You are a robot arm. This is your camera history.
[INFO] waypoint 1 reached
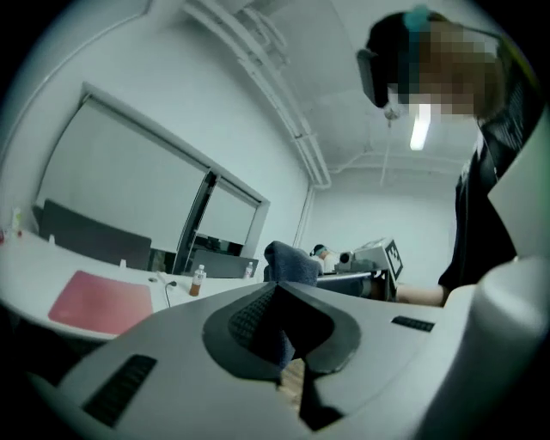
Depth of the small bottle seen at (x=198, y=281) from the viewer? 68 cm
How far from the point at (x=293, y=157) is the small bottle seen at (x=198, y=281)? 213 cm
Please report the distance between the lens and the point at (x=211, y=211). 123 cm
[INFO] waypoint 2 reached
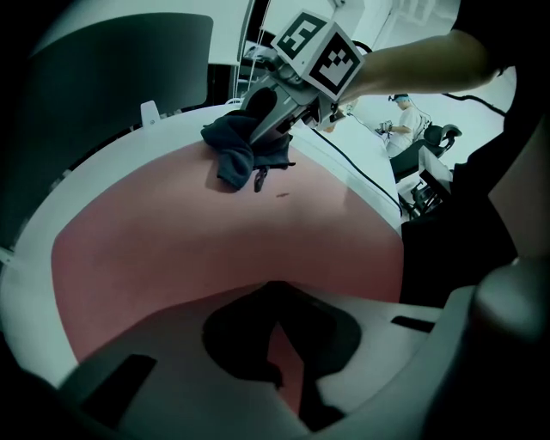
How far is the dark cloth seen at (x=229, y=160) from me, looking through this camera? 15 cm
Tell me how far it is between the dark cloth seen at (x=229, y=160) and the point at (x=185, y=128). 18 cm
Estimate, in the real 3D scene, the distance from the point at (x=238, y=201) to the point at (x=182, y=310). 12 cm
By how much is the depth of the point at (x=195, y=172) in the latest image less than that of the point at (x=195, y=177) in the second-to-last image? 85 cm
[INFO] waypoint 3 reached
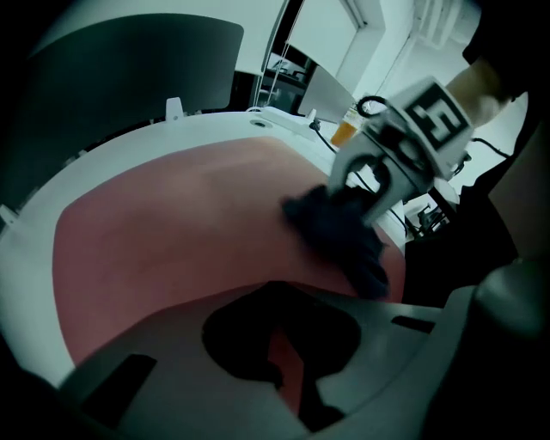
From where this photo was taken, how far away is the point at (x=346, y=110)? 69 cm
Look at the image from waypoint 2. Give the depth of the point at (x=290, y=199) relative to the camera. 17 cm
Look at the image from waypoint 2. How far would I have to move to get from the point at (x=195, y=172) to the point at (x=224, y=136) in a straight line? 6 cm
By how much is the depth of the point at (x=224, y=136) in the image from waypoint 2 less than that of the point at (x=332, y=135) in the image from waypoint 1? 200 cm
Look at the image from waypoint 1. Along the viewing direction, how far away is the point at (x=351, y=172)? 259 cm
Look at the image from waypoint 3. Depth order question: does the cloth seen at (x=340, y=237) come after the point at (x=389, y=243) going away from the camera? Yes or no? no
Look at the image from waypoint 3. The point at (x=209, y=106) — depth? 26 cm
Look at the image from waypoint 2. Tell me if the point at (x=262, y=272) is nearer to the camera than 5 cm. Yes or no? no
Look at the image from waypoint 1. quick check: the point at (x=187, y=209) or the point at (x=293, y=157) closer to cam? the point at (x=187, y=209)
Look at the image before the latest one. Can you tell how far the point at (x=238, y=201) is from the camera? 14 cm
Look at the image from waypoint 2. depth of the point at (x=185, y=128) 20 cm
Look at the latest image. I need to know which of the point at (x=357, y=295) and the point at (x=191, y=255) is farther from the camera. the point at (x=357, y=295)
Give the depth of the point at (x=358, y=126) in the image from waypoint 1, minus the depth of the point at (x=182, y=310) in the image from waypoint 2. 170 cm
